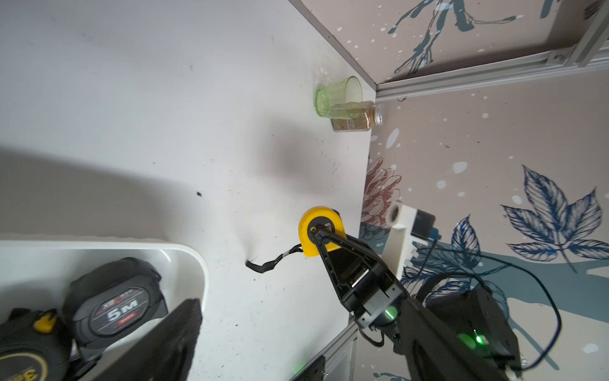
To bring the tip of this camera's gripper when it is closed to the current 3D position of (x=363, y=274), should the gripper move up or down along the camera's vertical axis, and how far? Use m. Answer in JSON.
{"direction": "down", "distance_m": 0.043}

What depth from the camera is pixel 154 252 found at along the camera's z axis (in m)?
0.250

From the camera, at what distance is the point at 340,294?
0.796 ft

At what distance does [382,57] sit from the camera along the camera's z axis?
23.65 inches

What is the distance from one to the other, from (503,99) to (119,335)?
2.726 ft

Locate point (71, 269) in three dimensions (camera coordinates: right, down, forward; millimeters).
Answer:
(-214, 73, 198)

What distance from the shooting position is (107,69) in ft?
0.671

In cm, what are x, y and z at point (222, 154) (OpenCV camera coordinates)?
(-11.1, -4.2, 30.3)

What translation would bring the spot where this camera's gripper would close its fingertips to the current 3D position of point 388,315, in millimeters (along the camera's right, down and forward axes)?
(98, 84, 142)

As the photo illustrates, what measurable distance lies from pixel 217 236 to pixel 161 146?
0.440 feet

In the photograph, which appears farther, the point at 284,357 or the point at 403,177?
the point at 403,177

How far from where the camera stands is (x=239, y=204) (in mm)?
333

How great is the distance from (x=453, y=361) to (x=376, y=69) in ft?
2.401

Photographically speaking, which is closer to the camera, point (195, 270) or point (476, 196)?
point (195, 270)

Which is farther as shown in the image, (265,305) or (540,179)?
(540,179)

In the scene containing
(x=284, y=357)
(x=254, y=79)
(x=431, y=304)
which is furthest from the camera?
(x=284, y=357)

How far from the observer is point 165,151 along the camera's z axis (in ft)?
0.816

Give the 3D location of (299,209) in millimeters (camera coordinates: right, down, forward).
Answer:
(-3, 45, 446)

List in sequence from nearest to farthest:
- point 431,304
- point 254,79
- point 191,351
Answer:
point 191,351 < point 431,304 < point 254,79

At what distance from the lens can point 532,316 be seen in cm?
48.8

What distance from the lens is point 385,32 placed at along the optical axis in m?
0.515

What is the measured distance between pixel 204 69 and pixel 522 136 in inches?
27.54

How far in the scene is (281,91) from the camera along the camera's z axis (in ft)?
1.237

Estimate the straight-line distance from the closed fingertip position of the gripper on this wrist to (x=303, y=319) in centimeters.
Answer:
46.5

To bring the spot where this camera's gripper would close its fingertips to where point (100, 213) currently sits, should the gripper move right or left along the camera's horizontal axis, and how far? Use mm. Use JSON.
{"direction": "left", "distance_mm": 199}

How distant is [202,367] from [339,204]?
409 millimetres

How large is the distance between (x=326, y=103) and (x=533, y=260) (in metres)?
0.583
